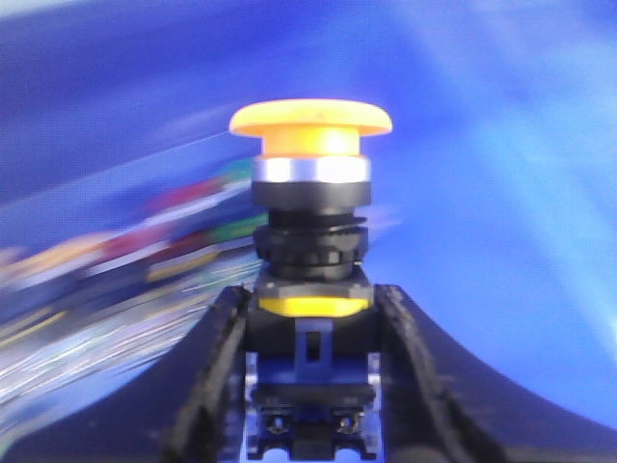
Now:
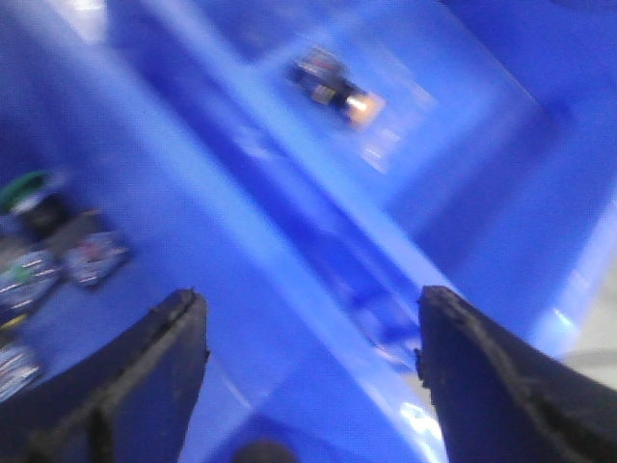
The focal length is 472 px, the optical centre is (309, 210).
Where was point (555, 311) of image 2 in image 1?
out of view
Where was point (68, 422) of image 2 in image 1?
on the gripper
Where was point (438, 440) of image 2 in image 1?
out of view
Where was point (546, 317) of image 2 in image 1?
out of view
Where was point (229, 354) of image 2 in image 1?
hidden
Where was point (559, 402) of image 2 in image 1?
on the gripper
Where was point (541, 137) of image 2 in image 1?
out of view
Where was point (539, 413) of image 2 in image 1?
on the gripper
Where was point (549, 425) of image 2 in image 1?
on the gripper
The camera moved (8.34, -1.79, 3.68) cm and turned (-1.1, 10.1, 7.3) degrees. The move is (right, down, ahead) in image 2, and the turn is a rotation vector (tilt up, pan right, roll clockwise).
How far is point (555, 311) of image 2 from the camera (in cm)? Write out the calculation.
Match in image 1: out of view, so can't triangulate
Depth ≈ 24.0 cm
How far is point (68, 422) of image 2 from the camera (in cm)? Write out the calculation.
Match in image 1: it moves with the camera, so can't triangulate
Depth ≈ 6.2 cm
